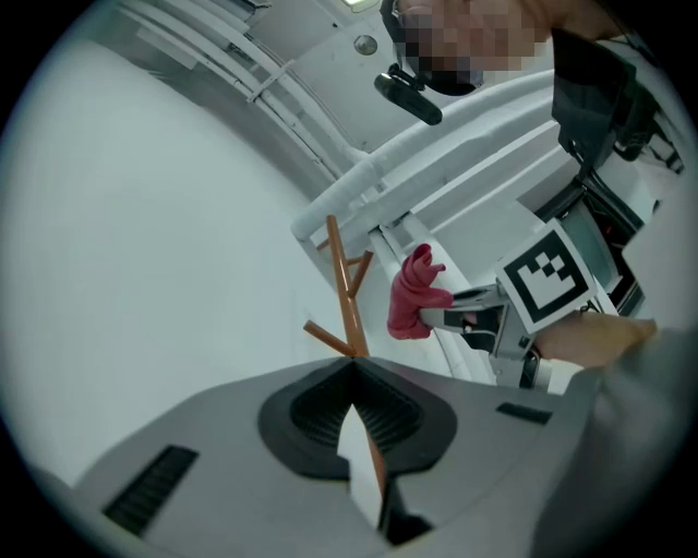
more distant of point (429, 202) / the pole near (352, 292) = Point (429, 202).
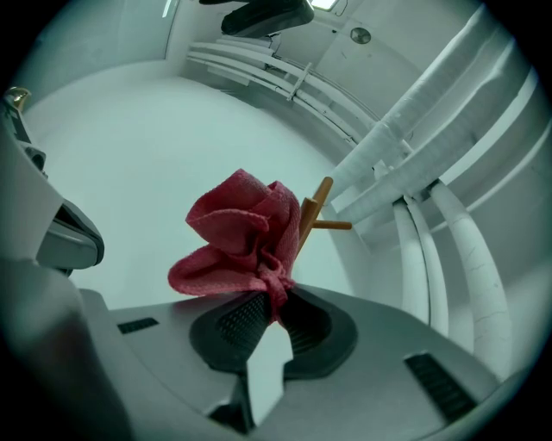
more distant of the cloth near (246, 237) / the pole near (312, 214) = The pole.
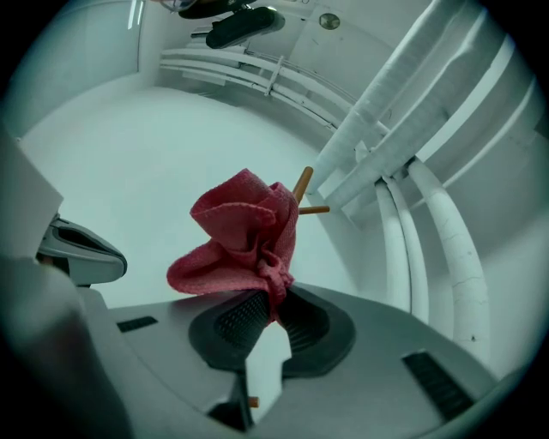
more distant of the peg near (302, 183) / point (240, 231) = The peg near (302, 183).
